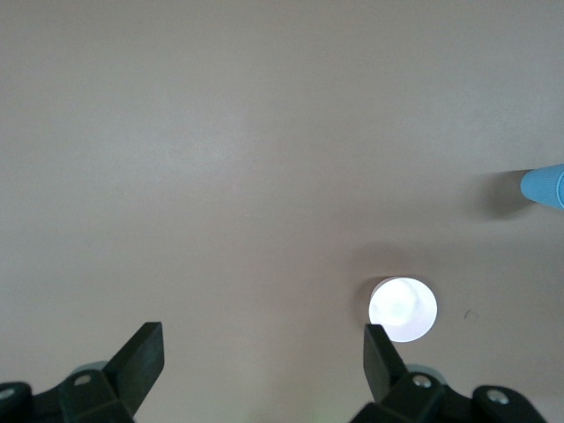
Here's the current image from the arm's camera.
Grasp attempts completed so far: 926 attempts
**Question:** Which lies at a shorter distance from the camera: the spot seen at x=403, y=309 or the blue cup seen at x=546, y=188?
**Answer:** blue cup

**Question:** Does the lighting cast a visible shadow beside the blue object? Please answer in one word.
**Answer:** Yes

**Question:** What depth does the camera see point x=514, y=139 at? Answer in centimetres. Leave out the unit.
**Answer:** 59.0

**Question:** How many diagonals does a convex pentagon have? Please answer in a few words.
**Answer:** Five diagonals

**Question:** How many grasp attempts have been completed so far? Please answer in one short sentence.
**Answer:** So far, 926 grasp attempts have been completed.

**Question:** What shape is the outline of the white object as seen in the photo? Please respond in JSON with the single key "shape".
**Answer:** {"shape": "circle"}

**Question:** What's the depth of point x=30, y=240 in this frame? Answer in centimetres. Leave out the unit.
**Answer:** 65.7

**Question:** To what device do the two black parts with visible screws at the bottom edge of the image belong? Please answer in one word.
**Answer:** Gripper

